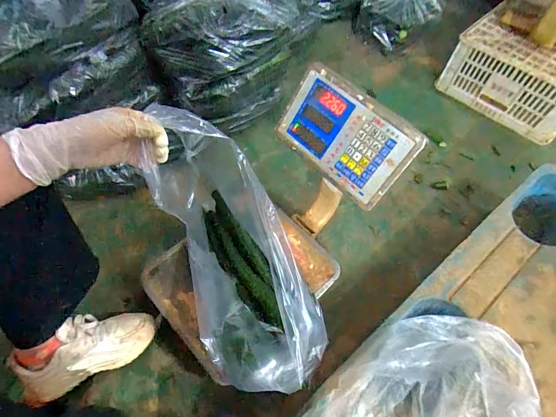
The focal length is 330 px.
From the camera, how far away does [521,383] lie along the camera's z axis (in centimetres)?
49.9

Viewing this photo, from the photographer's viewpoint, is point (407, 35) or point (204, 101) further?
point (407, 35)

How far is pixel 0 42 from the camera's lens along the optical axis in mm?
578

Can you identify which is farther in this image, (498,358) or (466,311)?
(466,311)

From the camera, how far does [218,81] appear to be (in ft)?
2.668

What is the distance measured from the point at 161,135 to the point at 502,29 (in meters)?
1.135

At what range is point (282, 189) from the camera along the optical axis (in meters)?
0.920

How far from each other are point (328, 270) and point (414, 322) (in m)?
0.190

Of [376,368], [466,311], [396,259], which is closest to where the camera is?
[376,368]

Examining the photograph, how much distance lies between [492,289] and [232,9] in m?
0.797

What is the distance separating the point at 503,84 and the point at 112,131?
1101 mm

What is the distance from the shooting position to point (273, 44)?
80.2cm

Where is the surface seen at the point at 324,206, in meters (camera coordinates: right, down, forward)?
(0.112, -0.006, 0.790)

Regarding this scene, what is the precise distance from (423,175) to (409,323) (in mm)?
512

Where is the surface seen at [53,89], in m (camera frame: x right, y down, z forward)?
(-0.449, -0.238, 0.653)

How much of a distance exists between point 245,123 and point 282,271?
60.0cm

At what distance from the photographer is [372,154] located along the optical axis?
1.741 feet

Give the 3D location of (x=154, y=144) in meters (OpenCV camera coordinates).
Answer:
(-0.162, -0.084, 0.429)

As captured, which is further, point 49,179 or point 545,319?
point 545,319

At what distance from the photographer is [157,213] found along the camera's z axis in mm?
887

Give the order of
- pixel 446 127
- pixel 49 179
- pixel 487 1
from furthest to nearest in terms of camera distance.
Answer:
pixel 487 1 > pixel 446 127 > pixel 49 179

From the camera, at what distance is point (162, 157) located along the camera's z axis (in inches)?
17.66

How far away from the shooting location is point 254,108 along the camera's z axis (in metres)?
0.930
